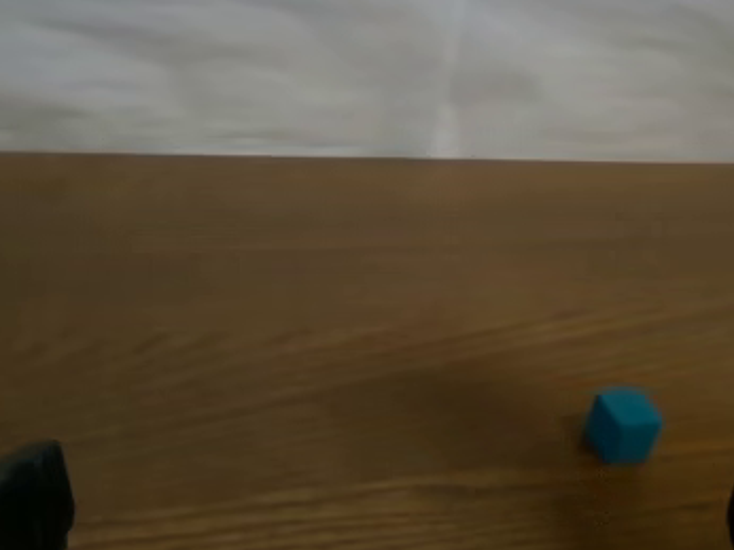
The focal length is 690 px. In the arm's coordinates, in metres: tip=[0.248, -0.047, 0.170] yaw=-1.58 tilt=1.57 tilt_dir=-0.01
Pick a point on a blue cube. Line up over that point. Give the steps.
Blue cube: pixel (624, 423)
Going straight down, the gripper lands: below the picture
Gap right in the picture: about 0.128 m
Gap up in the picture: about 0.205 m
Picture right, in the arm's axes = (cos(yaw), sin(yaw)) = (cos(-1.58), sin(-1.58)) = (-0.009, -1.000)
Picture up, in the arm's axes = (-sin(yaw), cos(yaw)) = (1.000, -0.009)
Move = gap right * picture right + gap up * picture up = 0.128 * (-0.009, -1.000) + 0.205 * (1.000, -0.009) = (0.204, -0.130) m
New position = tip + move = (0.248, -0.047) + (0.204, -0.130) = (0.452, -0.177) m
Distance to move = sqrt(0.204^2 + (-0.130)^2) = 0.242 m
Lined up before moving (within 0.02 m)? 0.242 >= 0.02, so no
